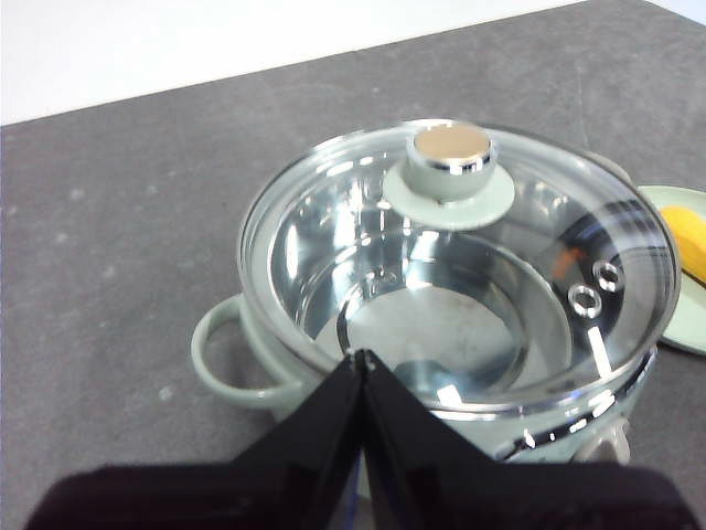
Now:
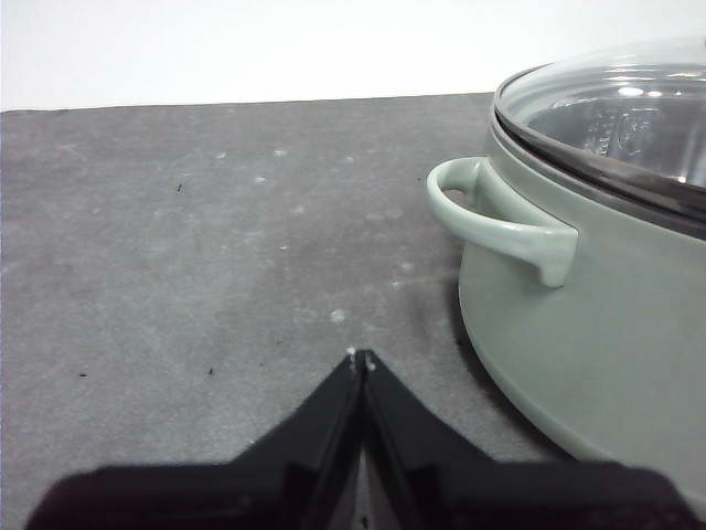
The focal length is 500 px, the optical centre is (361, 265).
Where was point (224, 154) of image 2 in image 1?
[15, 207]
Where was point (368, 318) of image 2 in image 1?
[193, 388]
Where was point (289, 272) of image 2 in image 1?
[113, 354]
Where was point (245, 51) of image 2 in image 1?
[7, 67]
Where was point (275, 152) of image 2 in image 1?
[71, 194]
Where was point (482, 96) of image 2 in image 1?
[277, 74]
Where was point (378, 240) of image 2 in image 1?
[193, 293]
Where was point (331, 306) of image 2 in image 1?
[158, 384]
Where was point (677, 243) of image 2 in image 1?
hidden
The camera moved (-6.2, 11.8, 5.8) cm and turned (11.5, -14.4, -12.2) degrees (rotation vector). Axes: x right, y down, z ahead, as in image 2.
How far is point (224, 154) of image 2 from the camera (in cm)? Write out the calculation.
Match in image 1: (15, 207)
Lens distortion: small
Corrected for the turn = (15, 207) rotated by (-11.5, 14.4, 12.2) degrees = (186, 258)
Parallax in y = 258 − 154 = 104 px
Pixels from centre = 258 − 265 = -7 px
Depth = (focal length × move down − pixels from centre × move ahead) / parallax = (500 × 11.8 − (-7) × 5.8) / 104 = (5900 − (-40.6)) / 104 = 5940.6 / 104 = 57.1 cm
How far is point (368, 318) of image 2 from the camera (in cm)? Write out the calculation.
Match in image 1: (193, 388)
Lens distortion: small
Corrected for the turn = (193, 388) rotated by (-11.5, 14.4, 12.2) degrees = (285, 464)
Parallax in y = 464 − 318 = 146 px
Pixels from centre = 464 − 265 = 199 px
Depth = (focal length × move down − pixels from centre × move ahead) / parallax = (500 × 11.8 − 199 × 5.8) / 146 = (5900 − 1154.2) / 146 = 4745.8 / 146 = 32.5 cm
